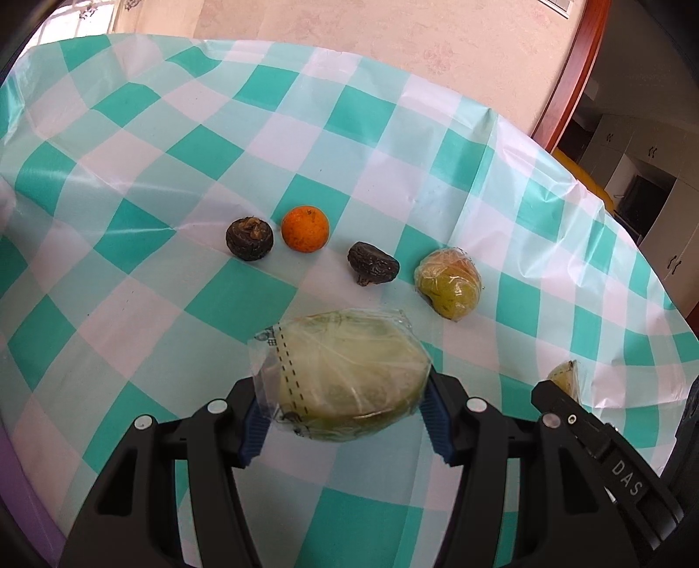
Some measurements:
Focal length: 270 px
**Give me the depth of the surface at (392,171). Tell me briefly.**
About 24.4 centimetres from the camera.

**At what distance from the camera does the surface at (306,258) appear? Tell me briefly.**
It's 21.4 centimetres away.

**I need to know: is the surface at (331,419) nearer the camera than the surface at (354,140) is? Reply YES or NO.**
YES

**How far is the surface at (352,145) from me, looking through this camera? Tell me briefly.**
Depth: 24.1 centimetres.

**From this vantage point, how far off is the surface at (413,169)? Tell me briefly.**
It's roughly 24.2 centimetres from the lens.

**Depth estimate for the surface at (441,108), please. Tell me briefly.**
About 22.0 centimetres.

